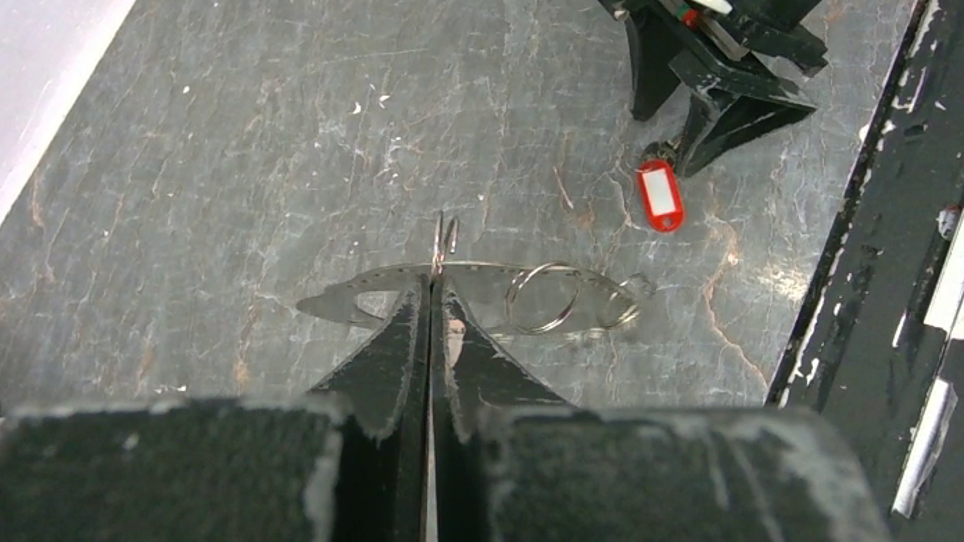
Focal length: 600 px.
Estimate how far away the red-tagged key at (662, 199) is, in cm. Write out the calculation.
Real span ≈ 4.8 cm
Opposite edges: (652, 159), (670, 231)
Apparent span = sqrt((670 - 652)^2 + (231 - 159)^2) = 74 px
Depth = focal length * real span / apparent span = 600 * 4.8 / 74 = 38.9 cm
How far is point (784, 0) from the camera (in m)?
0.257
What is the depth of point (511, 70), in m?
0.460
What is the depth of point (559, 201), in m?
0.413
